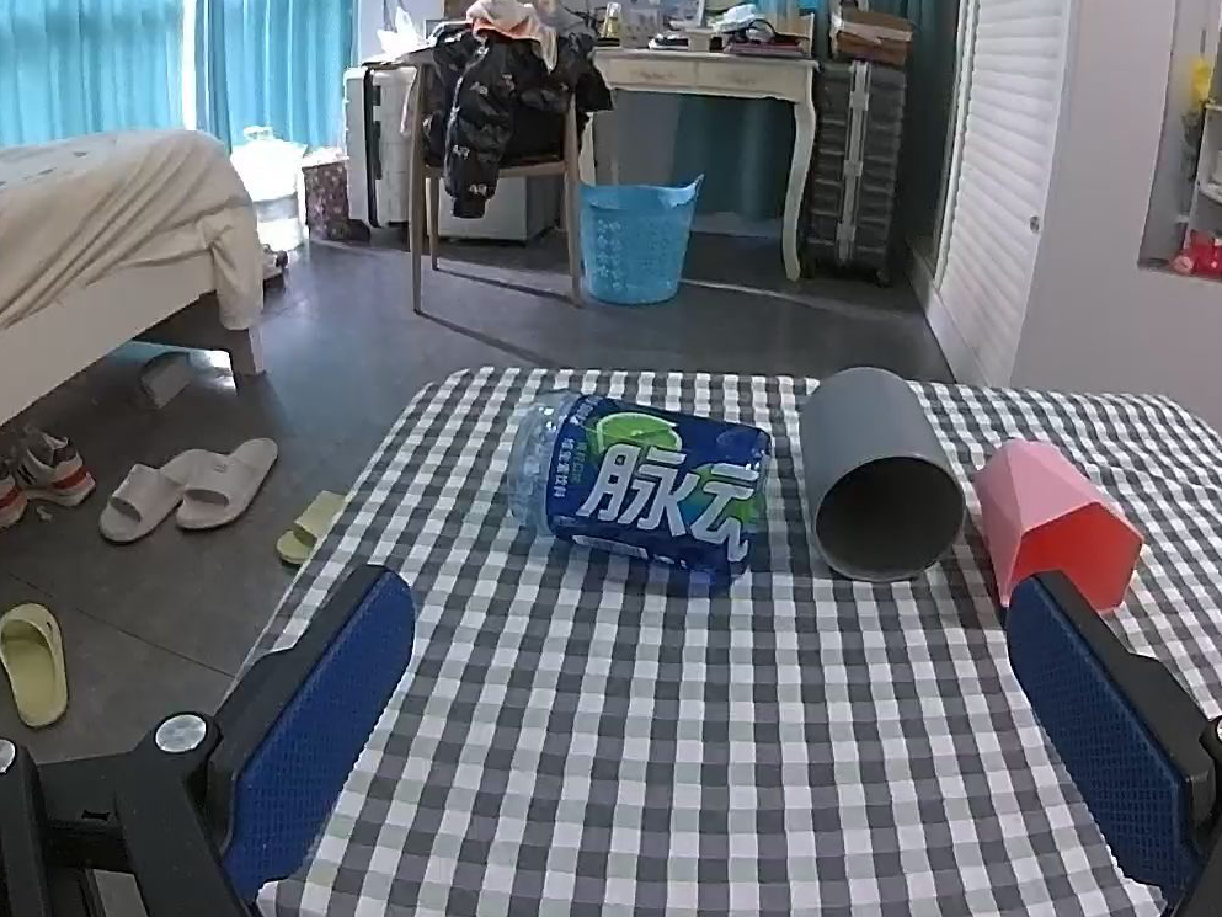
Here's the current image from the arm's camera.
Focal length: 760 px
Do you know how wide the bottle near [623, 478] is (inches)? 2.6 in
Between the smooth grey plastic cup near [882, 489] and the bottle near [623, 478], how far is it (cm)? 14.0 cm
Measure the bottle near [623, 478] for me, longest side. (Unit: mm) 110 mm
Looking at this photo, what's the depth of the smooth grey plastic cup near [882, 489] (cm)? 37.9 cm
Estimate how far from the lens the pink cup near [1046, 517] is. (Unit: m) 0.293 m
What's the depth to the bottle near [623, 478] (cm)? 31.9 cm
